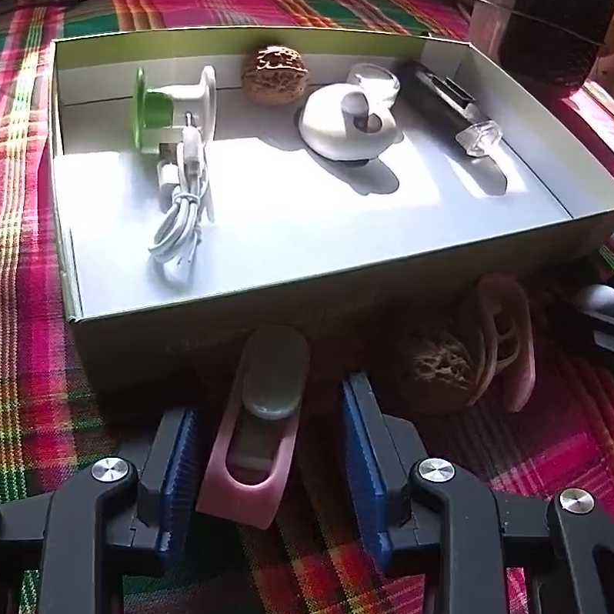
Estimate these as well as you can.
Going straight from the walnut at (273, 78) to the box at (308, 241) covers 8cm.
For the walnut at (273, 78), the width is 3cm.
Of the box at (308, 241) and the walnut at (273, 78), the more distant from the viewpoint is the walnut.
